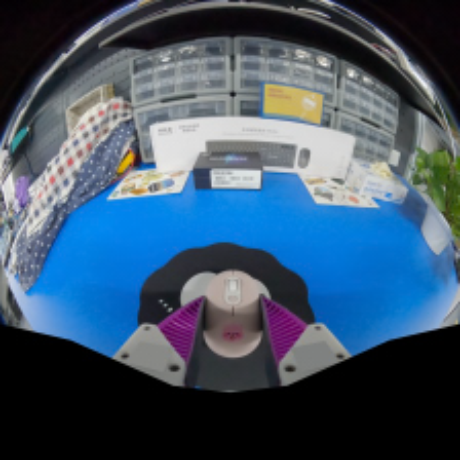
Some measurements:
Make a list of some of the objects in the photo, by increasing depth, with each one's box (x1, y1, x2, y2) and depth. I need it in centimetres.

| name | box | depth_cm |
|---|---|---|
| black mouse pad | [138, 242, 314, 324] | 20.9 |
| illustrated paper card | [261, 84, 324, 125] | 31.8 |
| small black box | [193, 152, 263, 189] | 35.5 |
| clear plastic drawer cabinet | [234, 94, 335, 127] | 38.2 |
| illustrated paper card | [300, 177, 380, 207] | 38.5 |
| white keyboard box | [150, 117, 355, 179] | 39.3 |
| clear plastic drawer cabinet | [133, 97, 232, 162] | 39.6 |
| illustrated paper card | [109, 168, 189, 199] | 42.6 |

